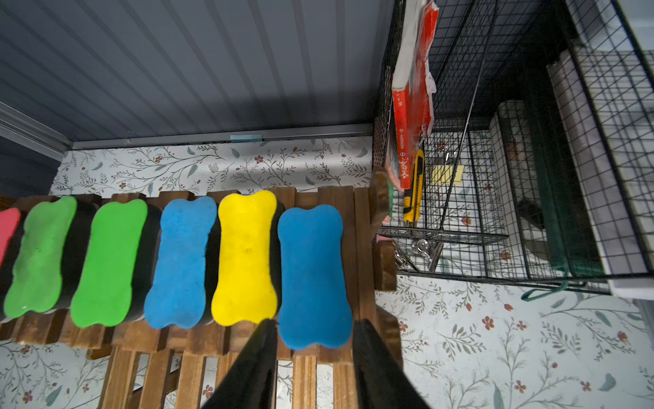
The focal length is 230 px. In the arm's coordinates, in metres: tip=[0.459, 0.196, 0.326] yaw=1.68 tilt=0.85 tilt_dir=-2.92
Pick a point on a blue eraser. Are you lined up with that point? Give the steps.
Blue eraser: at (312, 268)
Going straight down, the gripper lands at: (324, 324)
Offset right in the picture ≈ -0.006 m
Offset up in the picture ≈ 0.026 m
Picture right, in the arm's axes = (cos(yaw), sin(yaw)) = (cos(1.68), sin(1.68)) = (-0.109, 0.994)
Picture up, in the arm's axes = (-sin(yaw), cos(yaw)) = (-0.994, -0.109)
Move = offset right × picture right + offset up × picture up = -0.006 × (-0.109, 0.994) + 0.026 × (-0.994, -0.109) = (-0.025, -0.009) m
Goal = tip + move = (0.459, 0.196) + (-0.025, -0.009) = (0.434, 0.187) m
Distance to move = √((-0.025)² + (-0.009)²) = 0.027 m
Lined up (within 0.02 m)? 0.027 ≥ 0.02, so no
